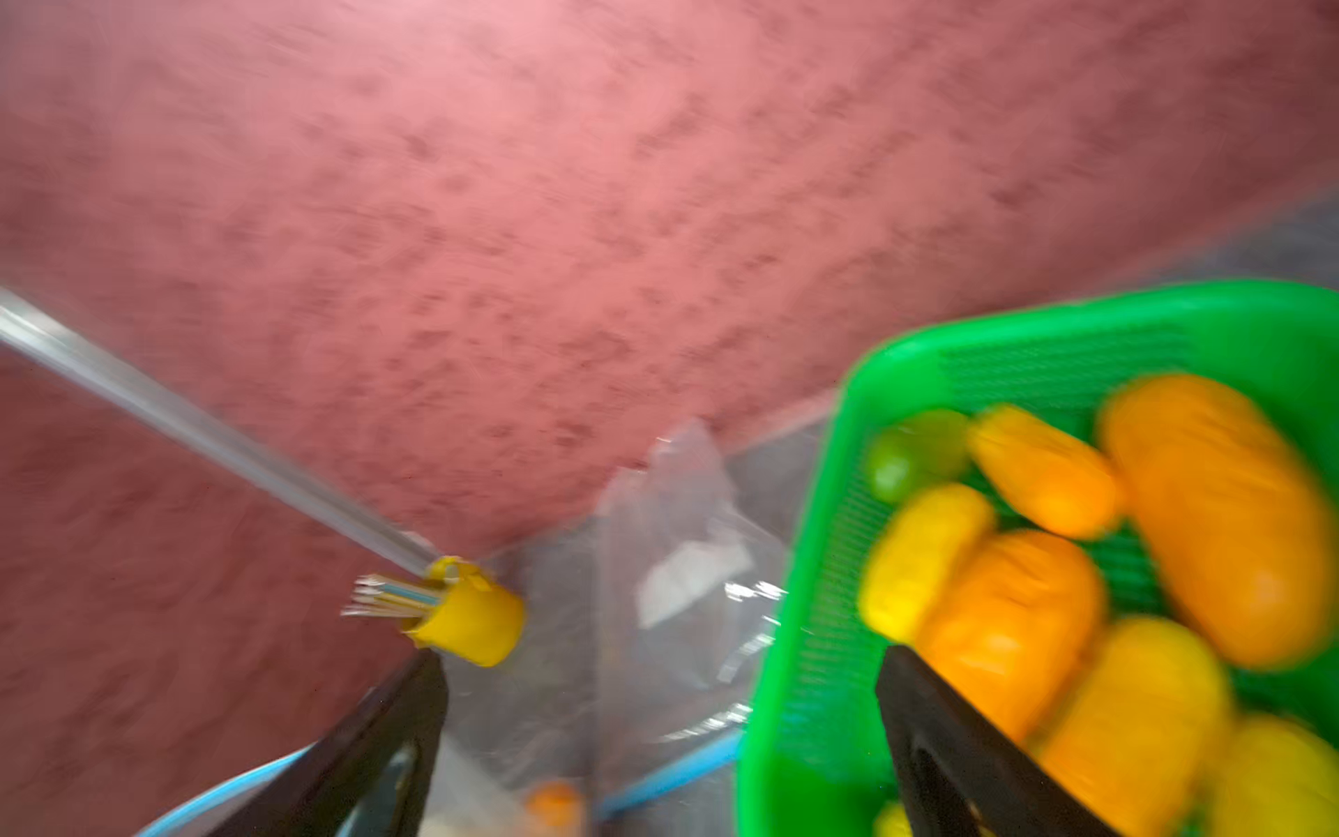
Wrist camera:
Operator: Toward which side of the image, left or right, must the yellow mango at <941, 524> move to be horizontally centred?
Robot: left
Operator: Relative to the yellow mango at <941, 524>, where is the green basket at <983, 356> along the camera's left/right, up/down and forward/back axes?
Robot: 5.6 cm to the right, 11.2 cm up, 4.0 cm forward
